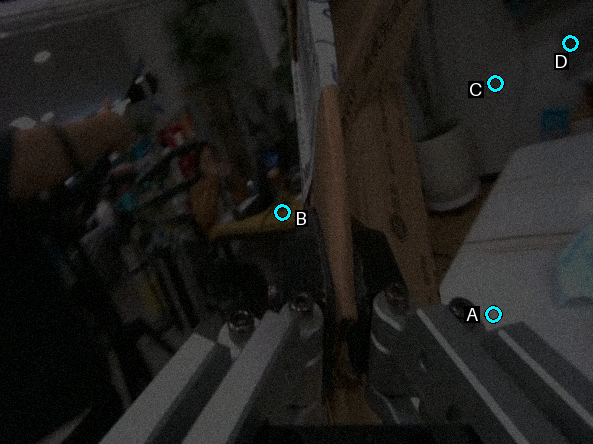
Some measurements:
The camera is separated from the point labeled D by 1.46 metres.
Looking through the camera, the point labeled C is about 2.20 metres away.
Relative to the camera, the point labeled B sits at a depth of 1.57 metres.
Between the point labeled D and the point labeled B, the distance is 1.54 metres.
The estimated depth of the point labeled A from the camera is 0.45 metres.
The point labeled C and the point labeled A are 2.29 metres apart.
